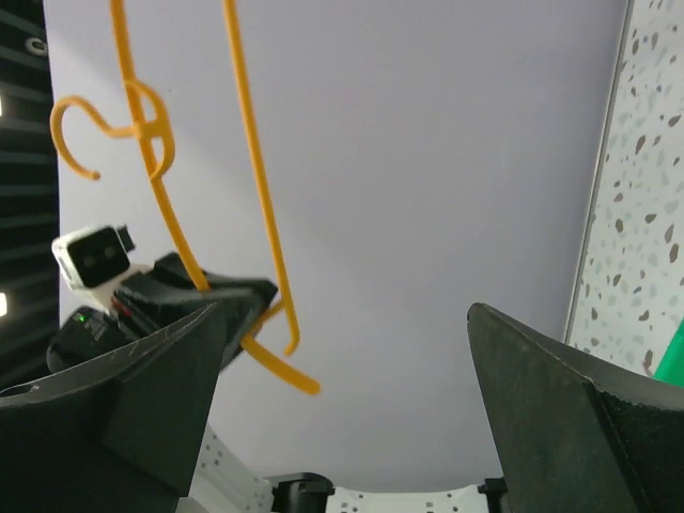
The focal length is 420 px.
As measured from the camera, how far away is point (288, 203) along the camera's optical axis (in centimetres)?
73.7

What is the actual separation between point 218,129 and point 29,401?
0.723 m

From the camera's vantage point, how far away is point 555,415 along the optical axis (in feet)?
0.292

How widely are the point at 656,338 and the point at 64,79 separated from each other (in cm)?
96.7

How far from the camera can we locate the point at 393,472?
0.825 metres

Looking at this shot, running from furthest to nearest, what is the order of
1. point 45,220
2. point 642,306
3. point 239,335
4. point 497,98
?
point 45,220 > point 497,98 > point 642,306 > point 239,335

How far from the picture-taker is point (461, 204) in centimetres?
71.2

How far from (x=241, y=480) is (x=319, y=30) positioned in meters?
0.663

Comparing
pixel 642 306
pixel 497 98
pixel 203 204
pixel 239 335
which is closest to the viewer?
pixel 239 335

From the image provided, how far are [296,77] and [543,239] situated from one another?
1.627 ft

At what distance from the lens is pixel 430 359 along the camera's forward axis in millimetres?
772

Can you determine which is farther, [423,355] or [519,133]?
[423,355]

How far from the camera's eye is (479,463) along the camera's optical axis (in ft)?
2.641

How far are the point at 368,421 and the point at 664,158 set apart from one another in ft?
2.065

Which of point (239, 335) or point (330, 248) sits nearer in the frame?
point (239, 335)

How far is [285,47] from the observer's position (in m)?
0.685

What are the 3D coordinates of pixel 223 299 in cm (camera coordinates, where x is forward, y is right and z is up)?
(28.8, -8.7, -2.5)

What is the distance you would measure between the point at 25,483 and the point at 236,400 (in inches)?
32.18

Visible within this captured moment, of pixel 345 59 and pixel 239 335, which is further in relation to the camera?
pixel 345 59

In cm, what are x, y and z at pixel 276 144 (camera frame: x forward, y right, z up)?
(71.8, -12.7, 20.2)

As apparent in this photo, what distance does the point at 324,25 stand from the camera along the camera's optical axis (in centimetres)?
67.3

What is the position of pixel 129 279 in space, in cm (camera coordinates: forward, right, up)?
(32.3, -17.1, -1.3)

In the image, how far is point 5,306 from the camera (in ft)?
6.849
